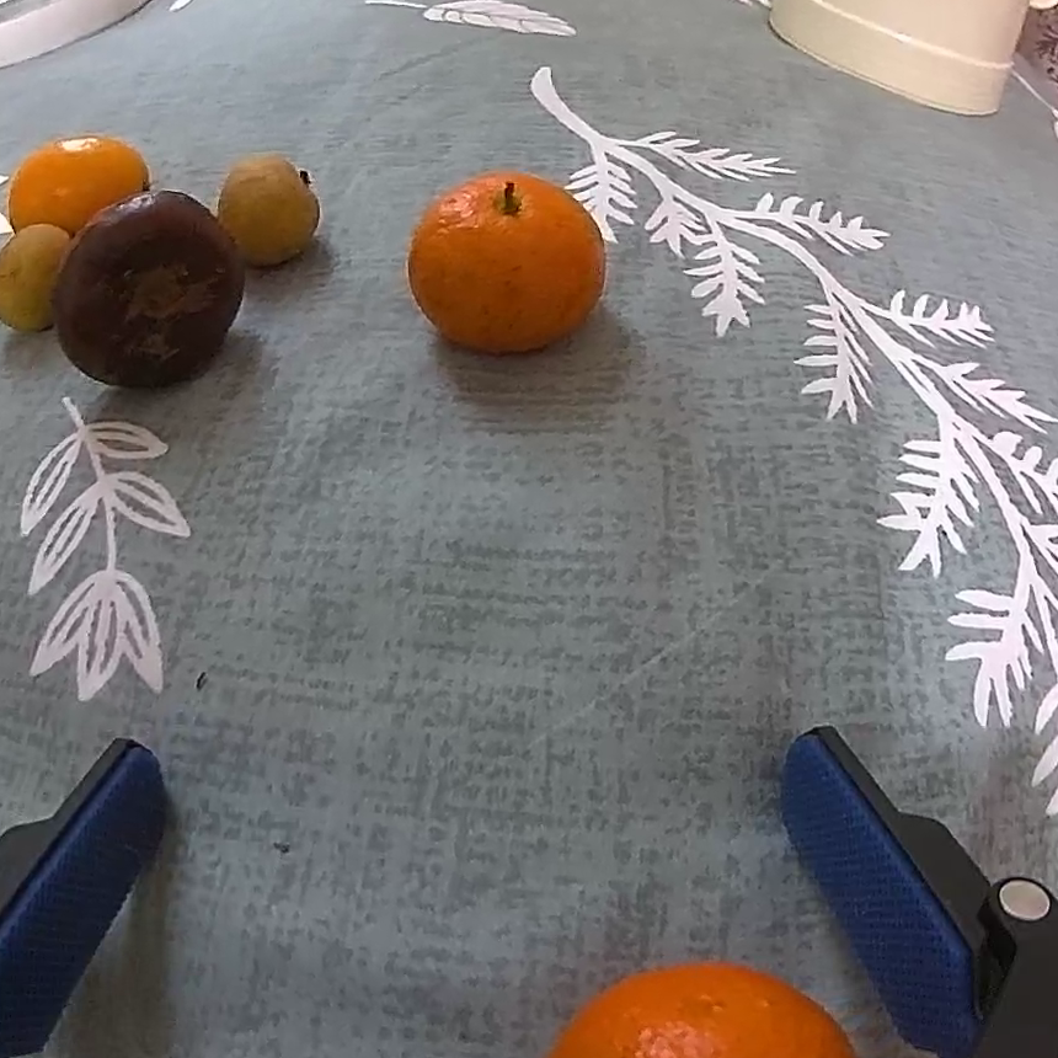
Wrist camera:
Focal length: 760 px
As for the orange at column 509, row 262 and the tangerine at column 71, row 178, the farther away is the tangerine.
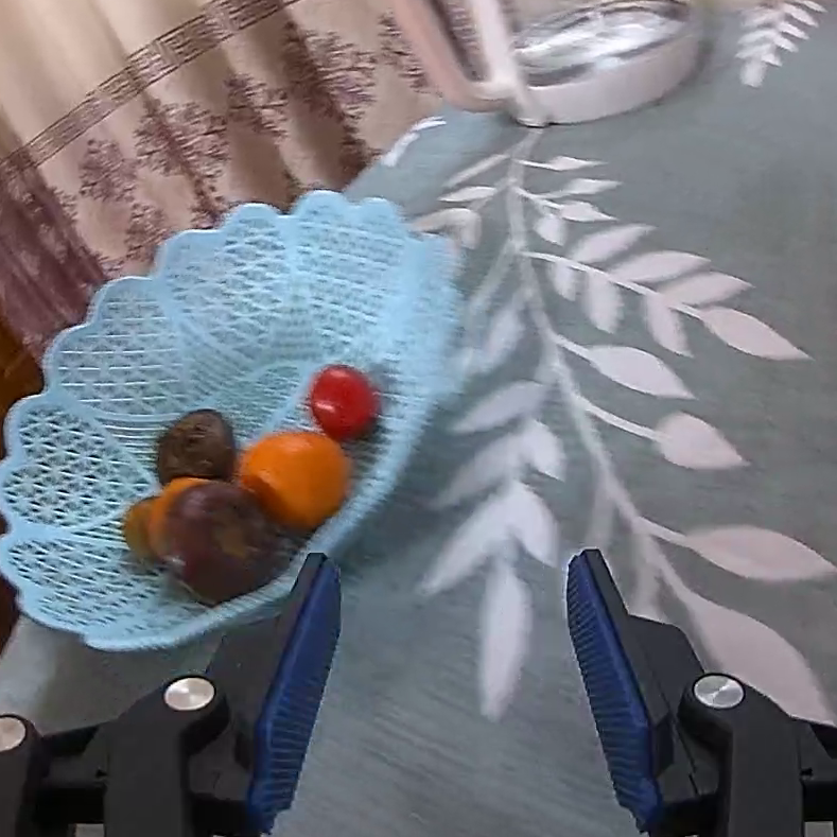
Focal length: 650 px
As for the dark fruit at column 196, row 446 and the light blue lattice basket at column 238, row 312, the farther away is the light blue lattice basket.
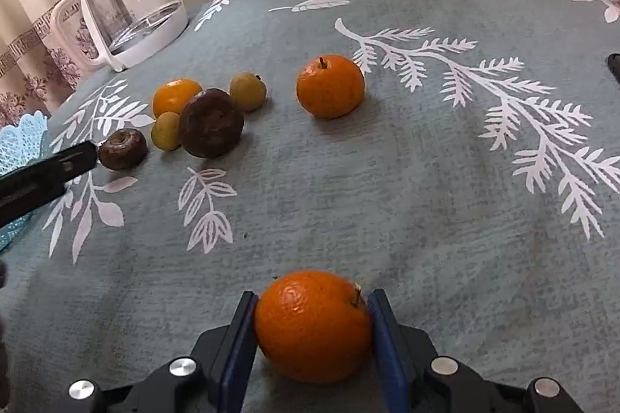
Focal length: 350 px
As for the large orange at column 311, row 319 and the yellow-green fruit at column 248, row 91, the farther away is the yellow-green fruit.
